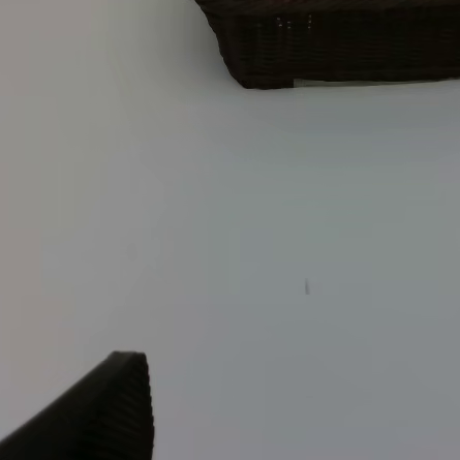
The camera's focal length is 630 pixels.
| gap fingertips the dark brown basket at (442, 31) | 43.7 cm. |
